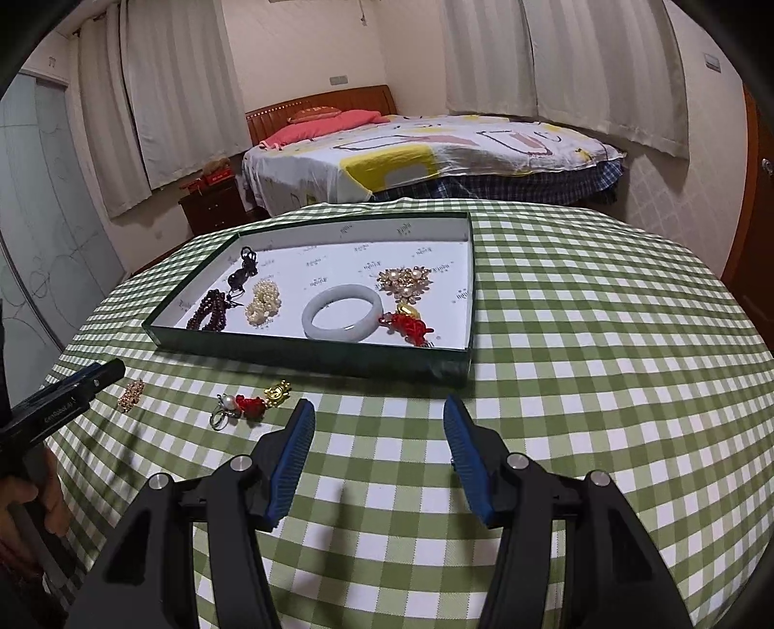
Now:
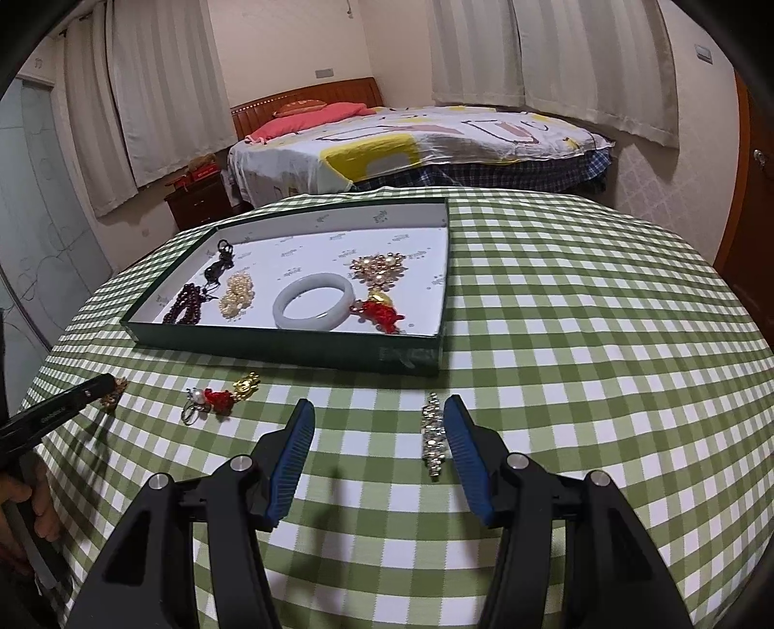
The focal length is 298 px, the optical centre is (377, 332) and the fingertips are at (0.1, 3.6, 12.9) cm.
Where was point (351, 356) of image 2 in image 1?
[381, 366]
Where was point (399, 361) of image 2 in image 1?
[429, 372]
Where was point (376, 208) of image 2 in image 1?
[399, 221]
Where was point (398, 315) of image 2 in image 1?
[427, 328]
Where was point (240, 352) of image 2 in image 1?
[269, 360]
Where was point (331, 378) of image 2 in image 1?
[362, 387]
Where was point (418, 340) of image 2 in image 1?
[446, 352]
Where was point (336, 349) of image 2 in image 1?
[366, 359]
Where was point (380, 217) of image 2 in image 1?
[403, 230]
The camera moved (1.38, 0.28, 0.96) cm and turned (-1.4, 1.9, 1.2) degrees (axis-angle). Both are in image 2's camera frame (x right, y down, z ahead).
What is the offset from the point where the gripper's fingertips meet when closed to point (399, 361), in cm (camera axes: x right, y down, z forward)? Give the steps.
Same point in image 1: (429, 372)
Lens distortion: too large to triangulate
Depth by eye ~ 17.1 cm
Right of the camera = (x - centre x) * depth / focal length = (399 - 377) * 17.1 / 298 = 1.3 cm
Down from the camera = (y - centre y) * depth / focal length = (361 - 332) * 17.1 / 298 = 1.7 cm
From the fingertips = (right, down, depth) - fingertips = (1.3, 1.7, 17.1) - (0.1, 3.6, 12.9) = (1.2, -1.9, 4.2) cm
Between the fingers? no
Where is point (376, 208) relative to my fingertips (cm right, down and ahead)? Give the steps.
Same point in image 1: (399, 221)
Lens distortion: too large to triangulate
Depth by eye ~ 31.7 cm
Right of the camera ~ -0.1 cm
Down from the camera ~ -14.0 cm
From the fingertips = (right, down, depth) - fingertips = (-0.1, -14.0, 31.7) - (0.1, 3.6, 12.9) = (-0.2, -17.6, 18.8) cm
Between the fingers? no
